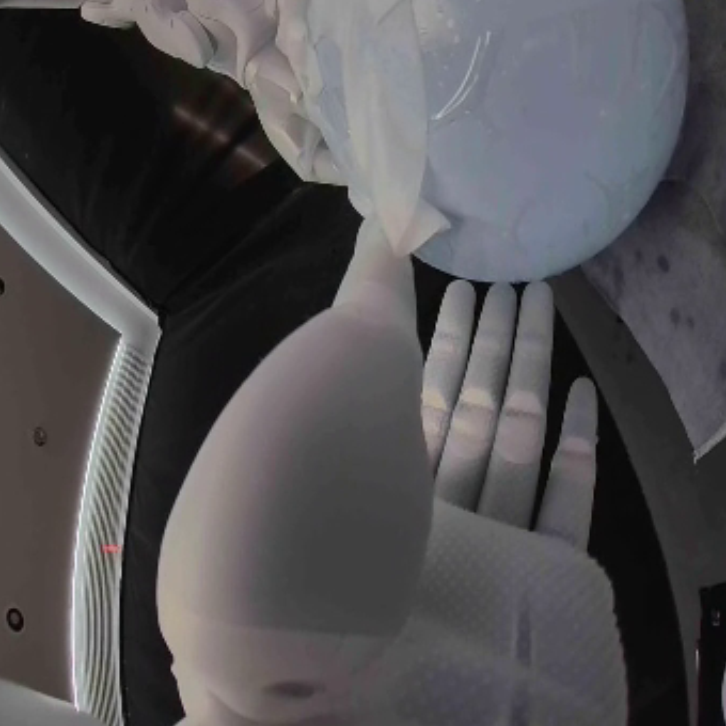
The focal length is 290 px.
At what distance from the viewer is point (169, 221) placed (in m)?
1.107

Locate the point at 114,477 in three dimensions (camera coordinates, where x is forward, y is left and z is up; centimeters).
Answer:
(103.3, 116.1, -43.3)

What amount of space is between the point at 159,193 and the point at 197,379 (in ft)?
2.233

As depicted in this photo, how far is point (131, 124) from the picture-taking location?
0.775 m

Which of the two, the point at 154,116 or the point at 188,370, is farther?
the point at 188,370

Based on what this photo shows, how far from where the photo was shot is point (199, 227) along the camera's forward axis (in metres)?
1.162

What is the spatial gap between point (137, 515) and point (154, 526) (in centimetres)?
18.0

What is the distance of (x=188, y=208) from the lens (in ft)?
3.566

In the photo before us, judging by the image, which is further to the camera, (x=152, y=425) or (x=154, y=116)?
(x=152, y=425)

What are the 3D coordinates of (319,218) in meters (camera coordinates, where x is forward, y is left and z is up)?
(1.064, 0.169, 0.444)

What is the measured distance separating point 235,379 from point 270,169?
681 mm

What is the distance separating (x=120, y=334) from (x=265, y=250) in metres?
0.878

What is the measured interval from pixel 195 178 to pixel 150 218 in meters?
0.302

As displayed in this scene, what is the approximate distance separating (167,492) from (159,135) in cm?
113.8

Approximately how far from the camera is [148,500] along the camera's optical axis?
102.7 centimetres

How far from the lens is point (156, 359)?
135.3cm

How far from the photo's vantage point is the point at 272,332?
0.979 m

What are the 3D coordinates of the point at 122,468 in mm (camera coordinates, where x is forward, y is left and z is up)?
(1088, 1150, -411)

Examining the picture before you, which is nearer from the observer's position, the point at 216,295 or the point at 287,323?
the point at 287,323

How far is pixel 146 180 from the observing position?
0.950 meters

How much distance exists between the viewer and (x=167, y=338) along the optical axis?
1.367 meters
